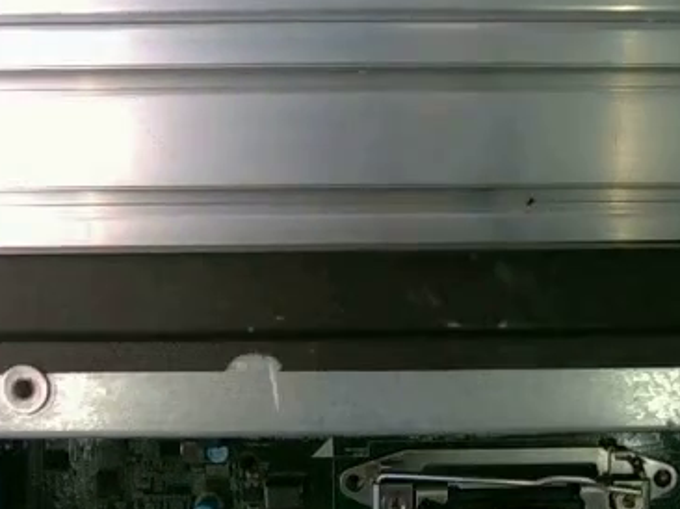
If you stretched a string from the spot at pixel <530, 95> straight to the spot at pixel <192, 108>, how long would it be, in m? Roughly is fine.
0.11 m
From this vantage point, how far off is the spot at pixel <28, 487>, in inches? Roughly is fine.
9 in
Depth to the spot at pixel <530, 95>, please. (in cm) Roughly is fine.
25 cm
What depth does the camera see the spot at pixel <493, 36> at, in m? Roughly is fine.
0.24 m
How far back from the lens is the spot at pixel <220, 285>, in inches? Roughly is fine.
3 in
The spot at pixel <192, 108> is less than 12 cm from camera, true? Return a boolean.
False
